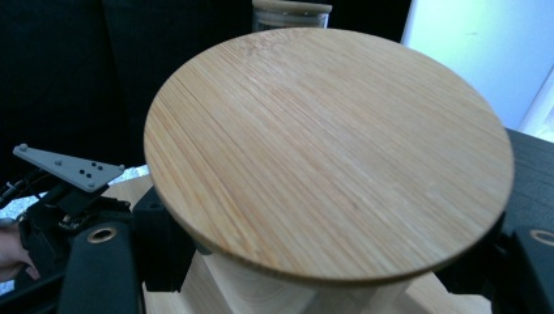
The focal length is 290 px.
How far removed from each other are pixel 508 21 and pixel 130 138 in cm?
180.0

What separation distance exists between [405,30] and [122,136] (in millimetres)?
1600

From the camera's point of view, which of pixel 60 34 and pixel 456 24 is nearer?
pixel 60 34

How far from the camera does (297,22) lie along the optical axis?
0.741 ft

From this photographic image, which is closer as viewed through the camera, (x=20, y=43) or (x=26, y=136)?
(x=20, y=43)

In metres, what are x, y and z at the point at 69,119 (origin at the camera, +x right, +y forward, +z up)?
(-0.764, 1.043, 0.136)

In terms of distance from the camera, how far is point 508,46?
1339 mm

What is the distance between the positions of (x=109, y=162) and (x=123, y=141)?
0.111 m

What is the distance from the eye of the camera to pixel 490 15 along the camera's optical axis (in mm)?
1350

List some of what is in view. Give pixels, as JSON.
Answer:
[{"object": "lid", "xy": [327, 151]}]

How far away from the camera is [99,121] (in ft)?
3.644

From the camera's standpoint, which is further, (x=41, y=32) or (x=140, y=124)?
(x=140, y=124)

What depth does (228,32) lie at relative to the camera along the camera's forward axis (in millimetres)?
1262

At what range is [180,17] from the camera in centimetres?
111.5

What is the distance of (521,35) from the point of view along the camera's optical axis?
1298 mm

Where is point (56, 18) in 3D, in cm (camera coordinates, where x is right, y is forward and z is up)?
(-69.4, 89.1, 43.4)

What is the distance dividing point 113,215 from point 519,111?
5.790 ft

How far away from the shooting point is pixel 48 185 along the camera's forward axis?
27.9 centimetres
